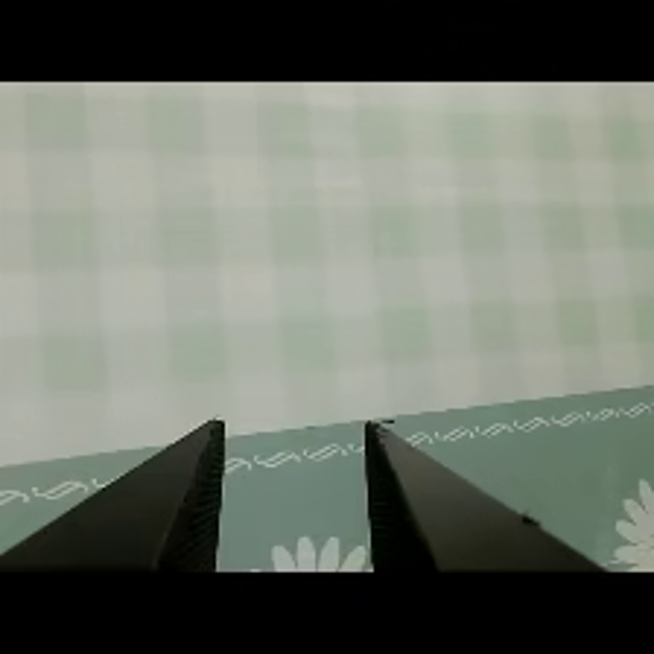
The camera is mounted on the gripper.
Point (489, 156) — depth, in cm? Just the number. 56.1
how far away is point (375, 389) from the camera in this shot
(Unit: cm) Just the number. 50.0
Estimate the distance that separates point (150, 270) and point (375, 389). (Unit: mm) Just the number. 176
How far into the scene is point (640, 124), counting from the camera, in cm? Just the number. 61.8
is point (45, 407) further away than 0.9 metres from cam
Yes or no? No.
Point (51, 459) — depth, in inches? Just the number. 16.7
